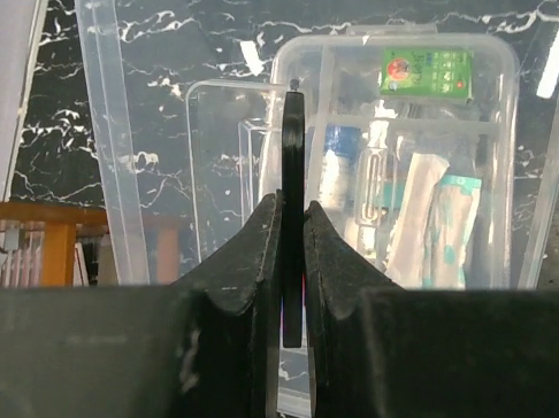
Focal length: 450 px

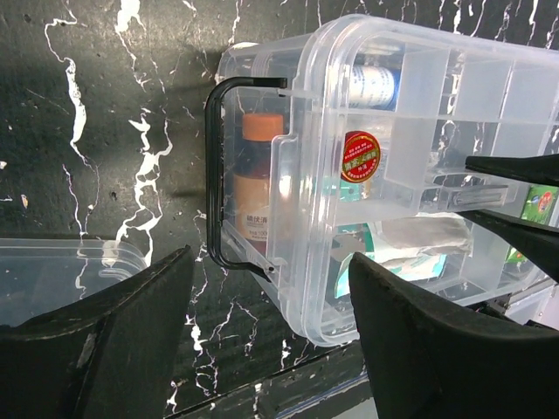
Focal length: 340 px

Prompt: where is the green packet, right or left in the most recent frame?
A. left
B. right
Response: B.

